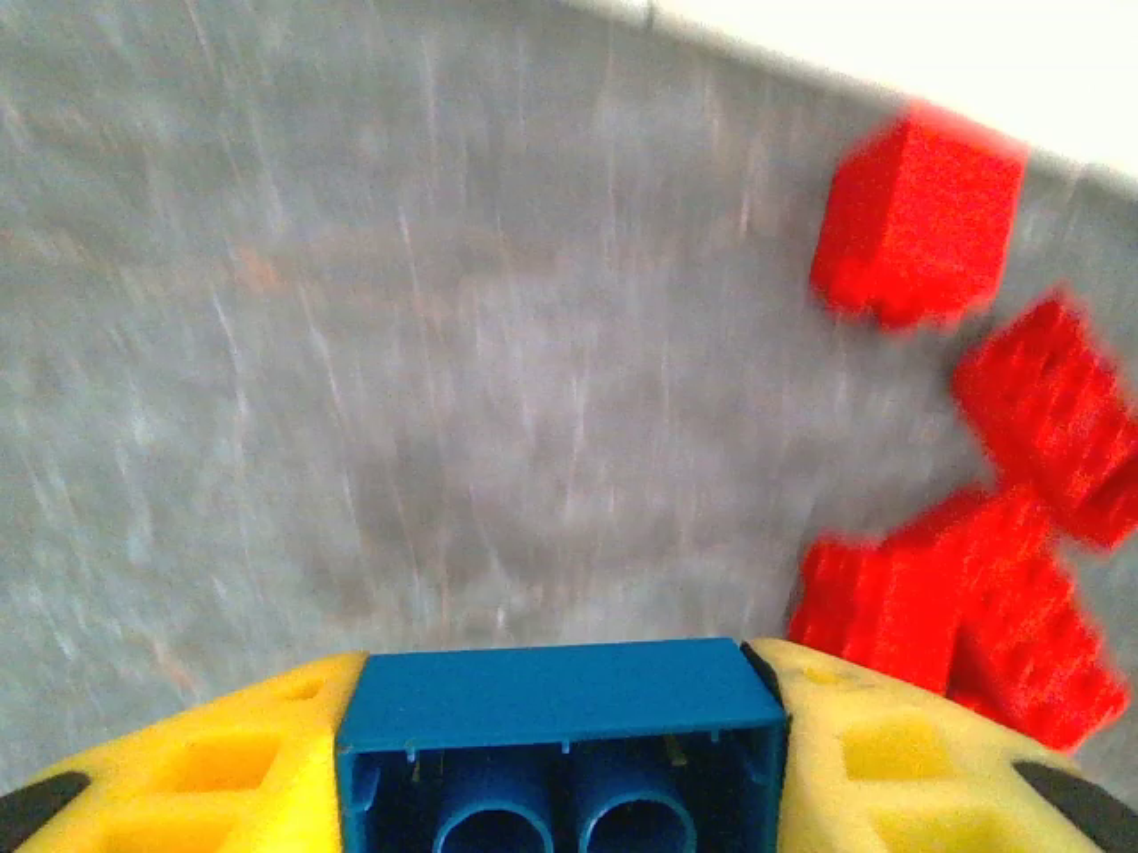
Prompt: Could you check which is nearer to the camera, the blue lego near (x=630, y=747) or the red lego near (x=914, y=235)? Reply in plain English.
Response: Between the blue lego near (x=630, y=747) and the red lego near (x=914, y=235), the one closer to the camera is the blue lego.

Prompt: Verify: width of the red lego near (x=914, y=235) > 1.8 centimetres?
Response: Yep

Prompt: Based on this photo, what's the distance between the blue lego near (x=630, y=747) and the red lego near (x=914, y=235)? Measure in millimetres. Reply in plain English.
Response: In the real scene, the blue lego near (x=630, y=747) and the red lego near (x=914, y=235) are separated by 132 millimetres, point to point.

